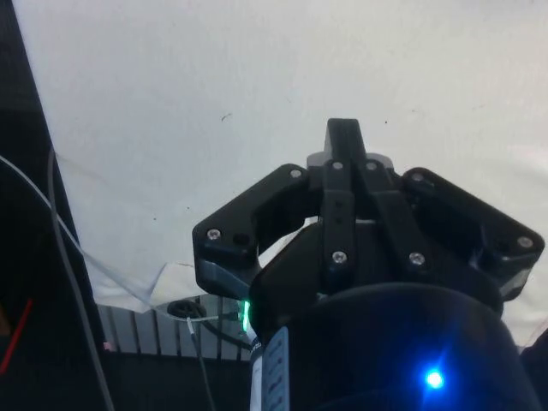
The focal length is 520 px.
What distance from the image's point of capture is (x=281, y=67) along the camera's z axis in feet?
1.952

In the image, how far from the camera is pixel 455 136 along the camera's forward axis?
65.2 cm

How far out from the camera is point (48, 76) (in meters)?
0.621

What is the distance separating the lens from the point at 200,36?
0.574 m

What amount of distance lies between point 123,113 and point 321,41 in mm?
260

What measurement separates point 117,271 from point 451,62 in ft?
1.992

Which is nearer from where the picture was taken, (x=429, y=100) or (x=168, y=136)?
(x=429, y=100)

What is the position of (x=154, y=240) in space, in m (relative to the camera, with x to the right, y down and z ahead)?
(-0.189, 0.040, 0.815)

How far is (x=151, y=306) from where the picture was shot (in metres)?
0.926

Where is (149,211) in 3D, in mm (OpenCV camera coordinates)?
(-187, -4, 772)

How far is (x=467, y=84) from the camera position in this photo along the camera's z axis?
0.600 meters

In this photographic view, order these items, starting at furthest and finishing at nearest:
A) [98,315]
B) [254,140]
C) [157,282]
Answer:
[98,315], [157,282], [254,140]

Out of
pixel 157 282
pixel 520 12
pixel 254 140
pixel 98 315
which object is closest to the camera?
pixel 520 12

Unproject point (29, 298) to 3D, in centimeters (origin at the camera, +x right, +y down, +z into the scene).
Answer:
(-50.6, 17.2, 108.1)

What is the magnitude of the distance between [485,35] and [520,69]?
6.2 cm

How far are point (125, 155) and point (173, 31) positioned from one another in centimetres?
19.8

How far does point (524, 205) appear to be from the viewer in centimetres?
72.6

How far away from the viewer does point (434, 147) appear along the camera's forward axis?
665mm

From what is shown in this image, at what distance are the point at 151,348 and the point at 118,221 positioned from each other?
35.0cm

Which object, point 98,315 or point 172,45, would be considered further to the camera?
point 98,315

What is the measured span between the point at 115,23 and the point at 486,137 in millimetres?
457

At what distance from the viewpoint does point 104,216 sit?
2.578ft

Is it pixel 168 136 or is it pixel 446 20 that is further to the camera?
pixel 168 136
